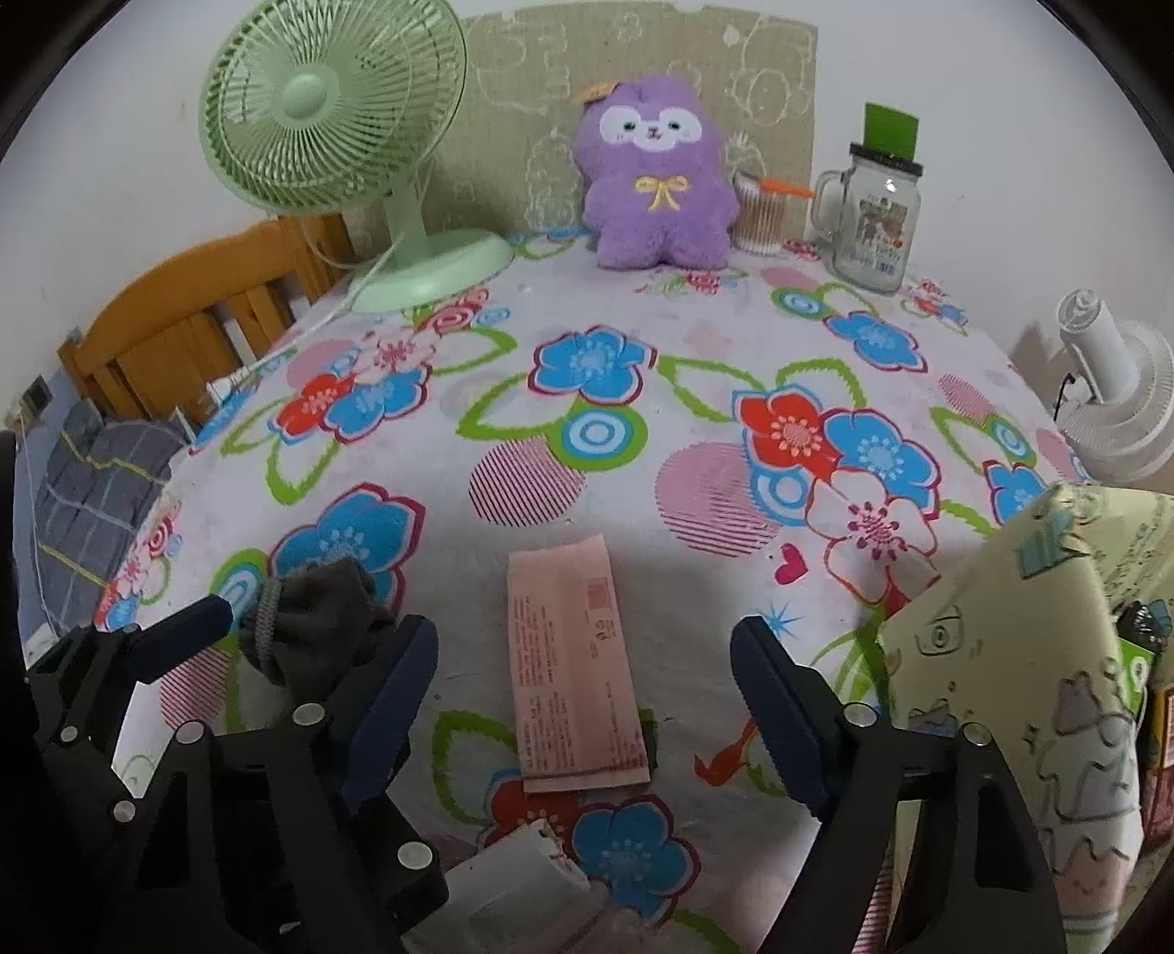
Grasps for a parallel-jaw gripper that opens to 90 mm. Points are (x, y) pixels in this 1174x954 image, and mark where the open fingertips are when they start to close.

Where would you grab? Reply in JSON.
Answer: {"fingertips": [[483, 673], [657, 649]]}

